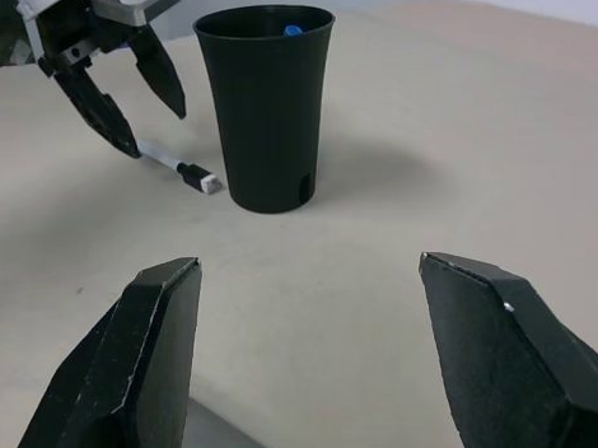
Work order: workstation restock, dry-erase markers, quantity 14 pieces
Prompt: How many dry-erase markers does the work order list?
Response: 14 pieces

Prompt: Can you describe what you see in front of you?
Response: I see a pale beige tabletop with a black cup standing on it, and something blue shows inside the cup. A white and black marker-like stick lies to the left of the cup, close to another dark gripper at the upper left. My own two dark jaws are spread apart in the foreground.

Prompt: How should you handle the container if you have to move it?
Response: Grip it gently by its sides and keep it upright so that nothing falls out.

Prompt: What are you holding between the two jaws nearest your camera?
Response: Nothing; the jaws are open and empty.

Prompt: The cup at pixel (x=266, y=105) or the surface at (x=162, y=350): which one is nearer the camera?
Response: the surface at (x=162, y=350)

